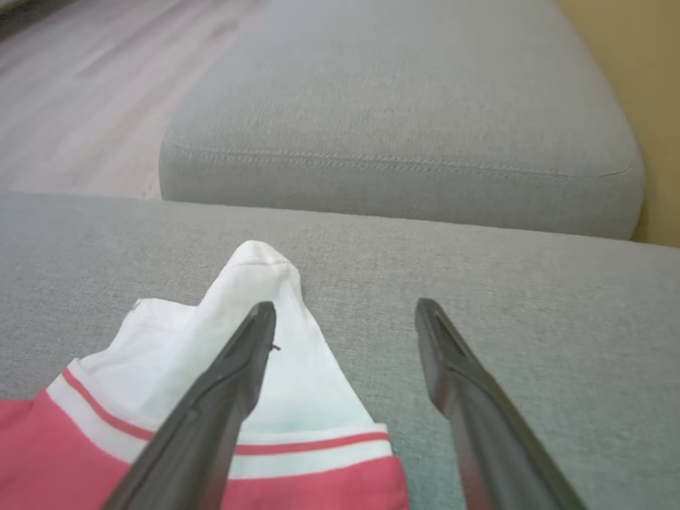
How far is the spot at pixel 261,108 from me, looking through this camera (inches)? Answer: 15.8 in.
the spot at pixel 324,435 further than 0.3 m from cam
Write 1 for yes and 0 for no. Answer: 0
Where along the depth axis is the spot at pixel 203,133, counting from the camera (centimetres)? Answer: 40.0 cm.
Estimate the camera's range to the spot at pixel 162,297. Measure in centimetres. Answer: 20.1 cm.
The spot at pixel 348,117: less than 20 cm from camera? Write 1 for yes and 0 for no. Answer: 0
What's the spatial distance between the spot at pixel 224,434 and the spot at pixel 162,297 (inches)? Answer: 6.2 in.
